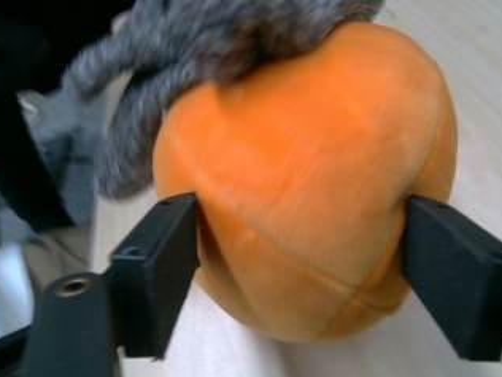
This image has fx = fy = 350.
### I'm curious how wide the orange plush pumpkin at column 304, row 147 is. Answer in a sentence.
The physical width of the orange plush pumpkin at column 304, row 147 comes out to 3.1 inches.

